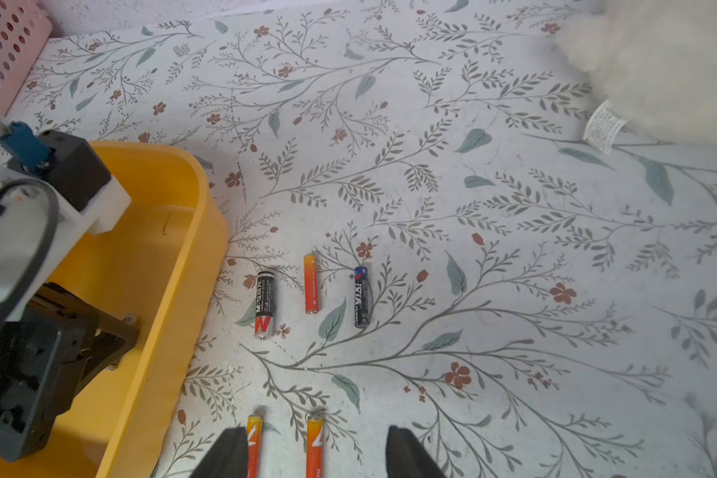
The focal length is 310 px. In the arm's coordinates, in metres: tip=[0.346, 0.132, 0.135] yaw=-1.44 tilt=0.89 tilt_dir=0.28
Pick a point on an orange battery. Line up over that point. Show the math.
Orange battery: pixel (315, 456)
Where the gripper would land: (350, 432)
Offset right in the picture ≈ -0.023 m
Offset up in the picture ≈ -0.013 m
Picture right, in the arm's axes = (cos(yaw), sin(yaw)) = (cos(-1.44), sin(-1.44)) = (0.130, -0.991)
Picture up, in the arm's axes = (-sin(yaw), cos(yaw)) = (0.991, 0.130)
Move = offset right * picture right + offset up * picture up = -0.023 * (0.130, -0.991) + (-0.013) * (0.991, 0.130) = (-0.016, 0.021) m
Goal = tip + move = (0.346, 0.132) + (-0.016, 0.021) = (0.330, 0.153) m
Distance to move = sqrt((-0.016)^2 + 0.021^2) = 0.026 m
Already lined up (within 0.02 m)? 0.026 >= 0.02, so no
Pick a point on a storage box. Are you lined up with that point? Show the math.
Storage box: pixel (173, 326)
Where the gripper would land: (350, 432)
Offset right in the picture ≈ -0.107 m
Offset up in the picture ≈ 0.058 m
Picture right, in the arm's axes = (cos(yaw), sin(yaw)) = (cos(-1.44), sin(-1.44)) = (0.130, -0.991)
Picture up, in the arm's axes = (-sin(yaw), cos(yaw)) = (0.991, 0.130)
Move = offset right * picture right + offset up * picture up = -0.107 * (0.130, -0.991) + 0.058 * (0.991, 0.130) = (0.044, 0.114) m
Goal = tip + move = (0.346, 0.132) + (0.044, 0.114) = (0.390, 0.246) m
Distance to move = sqrt(0.044^2 + 0.114^2) = 0.122 m
Lined up (within 0.02 m)? 0.122 >= 0.02, so no
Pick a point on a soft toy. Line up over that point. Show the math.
Soft toy: pixel (667, 63)
Where the gripper would land: (350, 432)
Offset right in the picture ≈ 0.212 m
Offset up in the picture ≈ 0.198 m
Picture right, in the arm's axes = (cos(yaw), sin(yaw)) = (cos(-1.44), sin(-1.44)) = (0.130, -0.991)
Picture up, in the arm's axes = (-sin(yaw), cos(yaw)) = (0.991, 0.130)
Move = offset right * picture right + offset up * picture up = 0.212 * (0.130, -0.991) + 0.198 * (0.991, 0.130) = (0.224, -0.184) m
Goal = tip + move = (0.346, 0.132) + (0.224, -0.184) = (0.570, -0.052) m
Distance to move = sqrt(0.224^2 + (-0.184)^2) = 0.290 m
Already lined up (within 0.02 m)? 0.290 >= 0.02, so no
